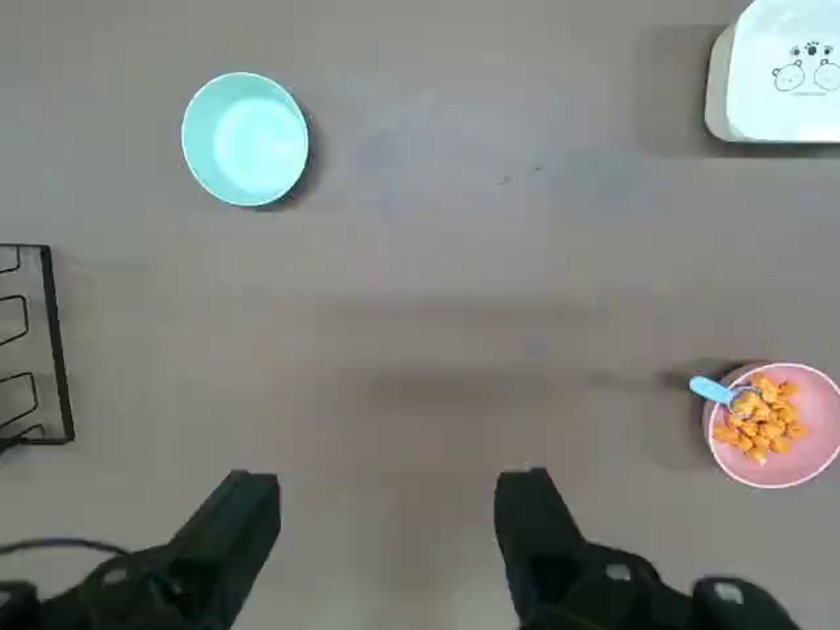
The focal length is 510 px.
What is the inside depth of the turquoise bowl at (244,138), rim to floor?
3.9 centimetres

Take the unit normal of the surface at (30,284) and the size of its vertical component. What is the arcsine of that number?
89°

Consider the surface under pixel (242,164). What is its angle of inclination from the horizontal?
3°

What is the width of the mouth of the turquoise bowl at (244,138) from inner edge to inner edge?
11.3 centimetres

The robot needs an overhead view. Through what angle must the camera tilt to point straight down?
11°

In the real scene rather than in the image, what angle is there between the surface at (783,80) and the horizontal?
2°

